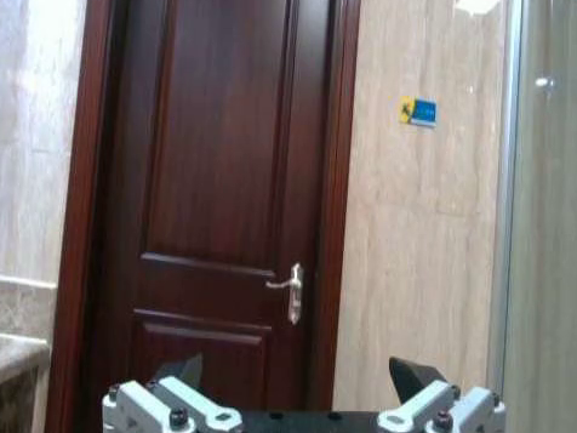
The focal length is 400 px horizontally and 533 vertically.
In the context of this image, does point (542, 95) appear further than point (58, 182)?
Yes

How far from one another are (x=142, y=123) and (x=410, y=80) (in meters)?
0.856

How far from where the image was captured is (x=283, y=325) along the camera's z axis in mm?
1245

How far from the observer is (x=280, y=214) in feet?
4.187

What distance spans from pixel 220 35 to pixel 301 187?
0.460 m

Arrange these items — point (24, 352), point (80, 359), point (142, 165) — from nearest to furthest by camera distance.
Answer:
point (24, 352) → point (80, 359) → point (142, 165)

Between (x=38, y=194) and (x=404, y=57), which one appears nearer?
(x=38, y=194)

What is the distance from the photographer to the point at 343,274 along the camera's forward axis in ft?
3.896

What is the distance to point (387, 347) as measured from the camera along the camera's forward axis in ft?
3.873

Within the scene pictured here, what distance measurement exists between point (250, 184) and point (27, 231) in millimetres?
653

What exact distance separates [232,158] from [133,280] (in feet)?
1.381

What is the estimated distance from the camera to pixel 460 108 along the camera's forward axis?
128.2 centimetres

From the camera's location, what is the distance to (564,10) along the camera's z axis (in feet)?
3.892

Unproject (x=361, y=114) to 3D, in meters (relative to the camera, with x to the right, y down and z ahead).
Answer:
(0.230, -0.237, 1.241)

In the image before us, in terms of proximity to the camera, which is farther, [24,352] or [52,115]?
[52,115]

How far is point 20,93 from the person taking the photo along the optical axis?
112.8cm

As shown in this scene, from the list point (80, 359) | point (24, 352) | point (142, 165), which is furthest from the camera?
point (142, 165)

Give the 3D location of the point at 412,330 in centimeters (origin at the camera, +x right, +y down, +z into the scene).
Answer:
(38.0, 26.0, 119.7)

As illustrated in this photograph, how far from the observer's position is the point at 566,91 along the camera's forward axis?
1128mm

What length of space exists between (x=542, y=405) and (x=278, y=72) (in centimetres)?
105.3

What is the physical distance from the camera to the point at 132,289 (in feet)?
3.928

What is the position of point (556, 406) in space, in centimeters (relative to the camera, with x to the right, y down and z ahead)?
(67.4, 35.9, 98.6)

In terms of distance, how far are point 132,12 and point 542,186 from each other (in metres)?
1.320
